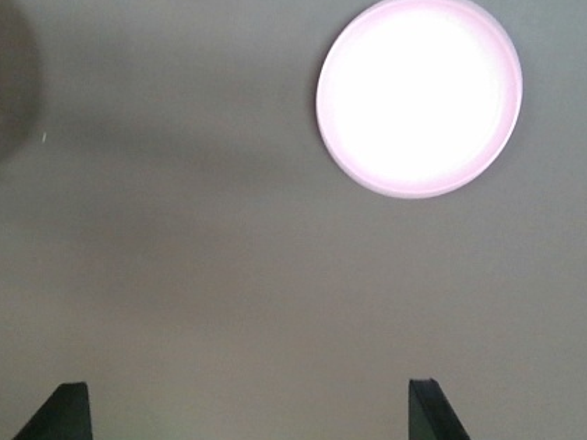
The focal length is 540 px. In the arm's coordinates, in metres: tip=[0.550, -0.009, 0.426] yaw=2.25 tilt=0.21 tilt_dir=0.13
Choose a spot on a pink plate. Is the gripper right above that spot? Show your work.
Pink plate: pixel (419, 78)
Spot straight below the gripper: (315, 134)
Offset right in the picture ~ 0.103 m
Offset up in the picture ~ 0.058 m
Picture right, in the arm's axes = (cos(yaw), sin(yaw)) = (cos(2.25), sin(2.25)) = (-0.628, 0.778)
Picture up, in the arm's axes = (-sin(yaw), cos(yaw)) = (-0.778, -0.628)
Move = offset right * picture right + offset up * picture up = 0.103 * (-0.628, 0.778) + 0.058 * (-0.778, -0.628) = (-0.110, 0.044) m
Target = tip + move = (0.550, -0.009) + (-0.110, 0.044) = (0.440, 0.035) m
Distance to move = sqrt((-0.110)**2 + 0.044**2) = 0.118 m
Lined up (within 0.02 m)? 0.118 >= 0.02, so no
